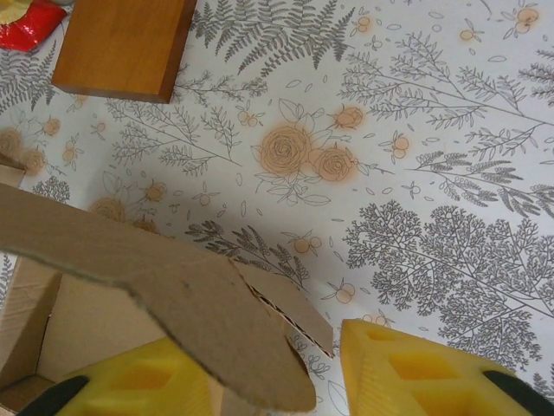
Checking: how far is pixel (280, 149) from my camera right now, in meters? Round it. 0.27 m
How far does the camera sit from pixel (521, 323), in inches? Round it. 9 in
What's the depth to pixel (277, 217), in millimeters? 266 mm
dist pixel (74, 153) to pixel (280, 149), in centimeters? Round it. 20 cm
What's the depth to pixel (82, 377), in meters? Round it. 0.06 m
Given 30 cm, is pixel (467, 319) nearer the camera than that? yes
